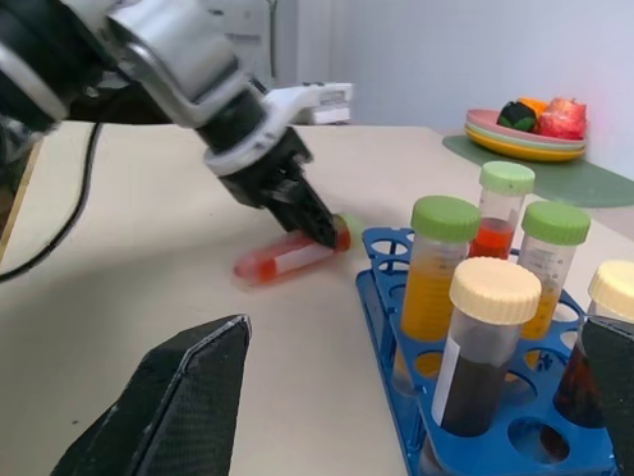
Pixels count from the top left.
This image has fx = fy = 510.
Prompt: Give me the width of the green cap near column 554, row 223, please. I need it in centimetres. Just the number.
Response: 3.3

Prompt: Measure the straight-line distance from the cream cap near column 495, row 291 to the green cap near column 554, row 223. I need it in centimetres. Just the number.
Response: 9.3

Prompt: Jaw opening for the cream cap near column 495, row 291 (centimetres)? Just the number.
Response: 3.2

Prompt: The green cap near column 554, row 223 or the cream cap near column 495, row 291, farther from camera?
Response: green cap

